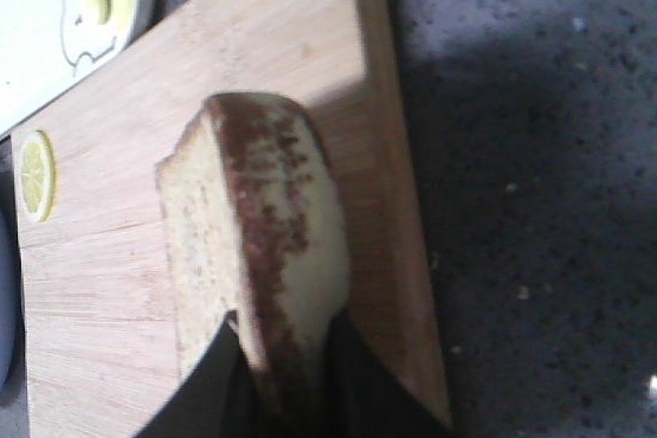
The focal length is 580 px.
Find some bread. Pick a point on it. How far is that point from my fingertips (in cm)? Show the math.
Where the fingertips would meet: at (289, 352), depth ≈ 11.7 cm
Bread: at (248, 188), depth ≈ 9.0 cm
Ahead = object depth − fingertip depth = 9.0 − 11.7 = -2.7 cm
Right of the fingertips ≈ -0.7 cm
Down from the fingertips ≈ -3.2 cm
Straight-line distance = √(ahead² + right² + down²) = √((-2.7)² + (-0.7)² + (-3.2)²) = 4.2 cm
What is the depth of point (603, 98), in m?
0.137
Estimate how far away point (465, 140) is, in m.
0.161
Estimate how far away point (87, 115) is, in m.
0.320
